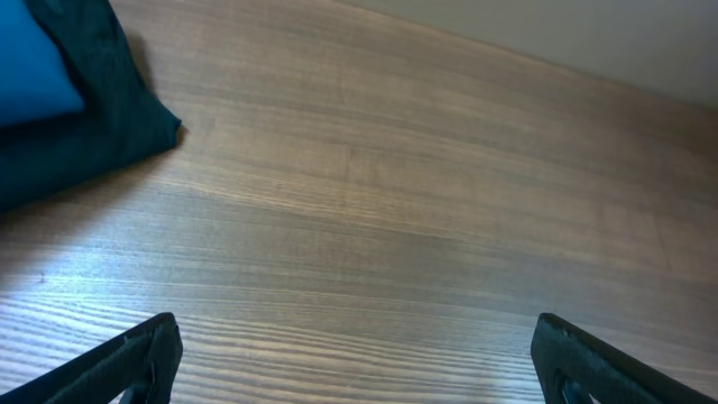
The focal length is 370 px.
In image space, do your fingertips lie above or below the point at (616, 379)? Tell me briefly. The fingertips appear above the point at (616, 379) in the camera image.
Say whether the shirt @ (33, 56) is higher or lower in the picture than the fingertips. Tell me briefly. In the picture, the shirt @ (33, 56) appears higher than the fingertips.
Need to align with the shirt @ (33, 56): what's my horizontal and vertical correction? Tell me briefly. Go 0.249 meters to the left and 0.051 meters up.
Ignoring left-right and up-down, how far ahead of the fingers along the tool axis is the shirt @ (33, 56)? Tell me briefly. That'd be 0.225 meters.
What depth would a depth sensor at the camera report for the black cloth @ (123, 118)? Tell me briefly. I'd estimate 0.342 meters.
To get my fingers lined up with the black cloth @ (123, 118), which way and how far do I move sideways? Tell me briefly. Close to 0.223 meters to the left.
